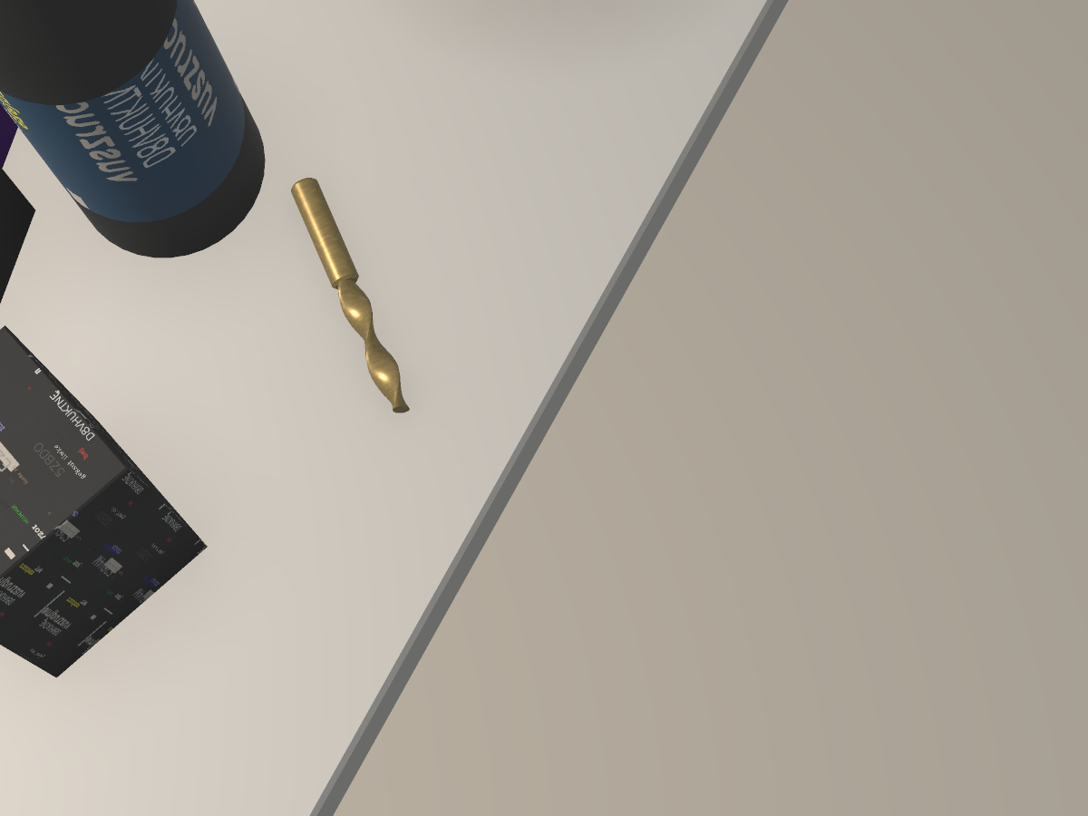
1. The point at column 776, row 572 vs the point at column 200, row 184: is the first one nearer the camera? (yes/no)
no
2. The point at column 11, row 110 vs the point at column 511, row 528: is the first one nearer the camera? (yes/no)
yes
3. The point at column 962, row 389 vs the point at column 322, row 216: is the first one nearer the camera? (yes/no)
no
4. How far off is the point at column 11, row 110 from the point at column 962, row 389?
0.90 m
5. The point at column 655, row 289 is less than 0.75 m from camera, true? (yes/no)
no
6. For the log: distance between the point at column 655, row 289 and the point at column 776, row 572?
0.21 m
7. Could you work out the distance between the point at column 322, row 216 and the point at column 200, row 184?
0.06 m
